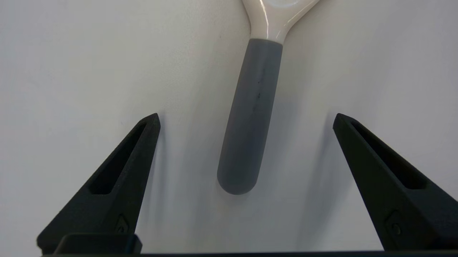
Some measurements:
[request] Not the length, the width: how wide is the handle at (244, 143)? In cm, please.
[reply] Roughly 2.1 cm
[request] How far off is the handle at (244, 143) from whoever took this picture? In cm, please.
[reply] Roughly 11.9 cm
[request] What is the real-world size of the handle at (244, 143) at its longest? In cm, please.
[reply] Roughly 8.2 cm
